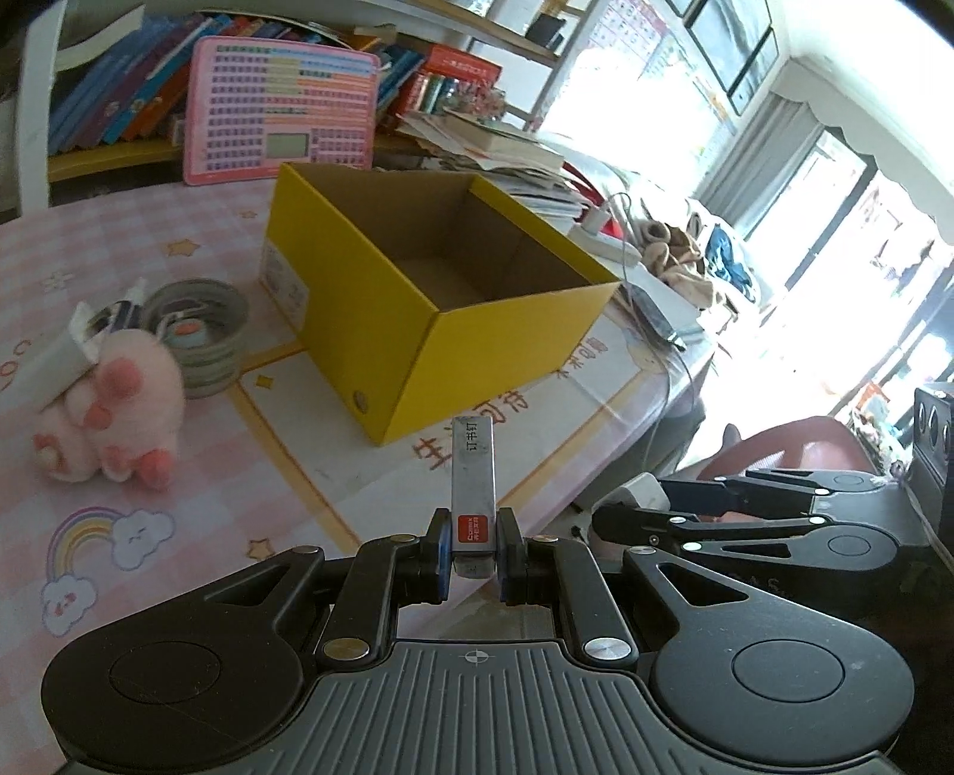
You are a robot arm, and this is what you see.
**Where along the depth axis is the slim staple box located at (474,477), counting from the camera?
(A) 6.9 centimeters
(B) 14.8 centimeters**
B

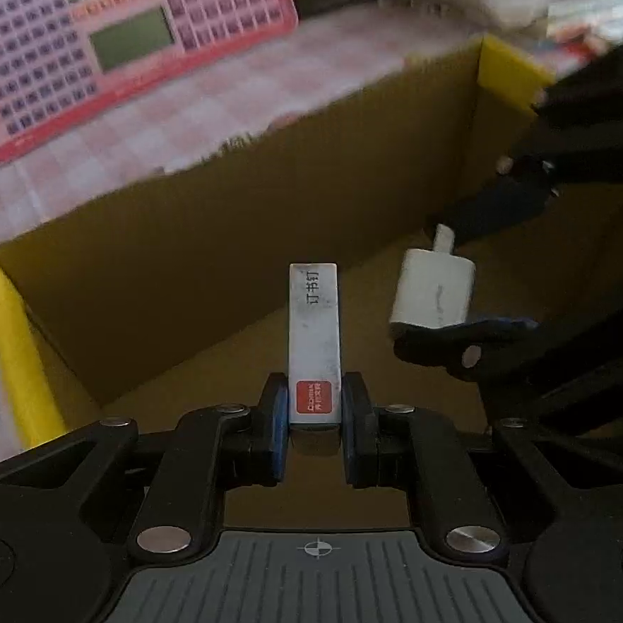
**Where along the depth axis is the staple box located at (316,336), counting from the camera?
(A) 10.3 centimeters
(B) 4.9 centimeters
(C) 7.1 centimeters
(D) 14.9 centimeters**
D

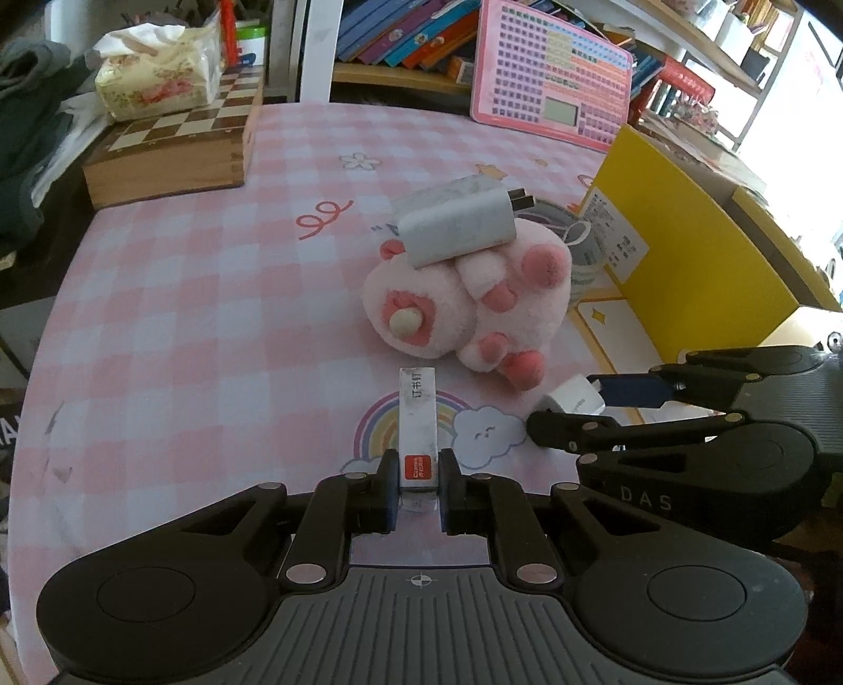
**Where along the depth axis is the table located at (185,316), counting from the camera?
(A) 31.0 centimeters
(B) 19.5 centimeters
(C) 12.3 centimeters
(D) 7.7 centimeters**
B

